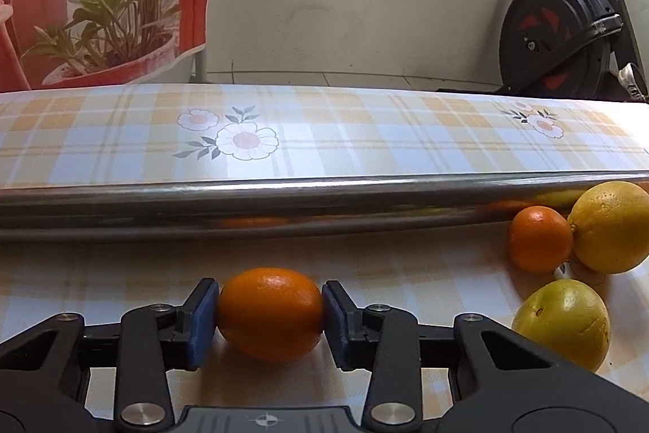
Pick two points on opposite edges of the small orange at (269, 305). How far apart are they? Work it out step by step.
Physical size ≈ 3.2 cm
Endpoints: (269, 268), (269, 361)
Size in the image = 361 − 268 = 93 px
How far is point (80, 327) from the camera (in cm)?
8.8
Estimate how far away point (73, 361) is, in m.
0.078
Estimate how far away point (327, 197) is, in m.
0.194
